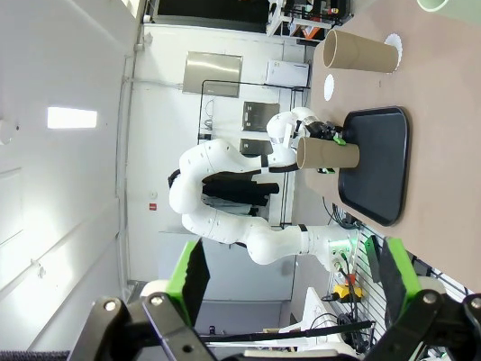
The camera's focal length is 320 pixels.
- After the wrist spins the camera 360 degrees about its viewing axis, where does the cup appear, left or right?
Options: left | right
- right
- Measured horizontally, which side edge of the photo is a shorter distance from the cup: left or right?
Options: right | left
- right
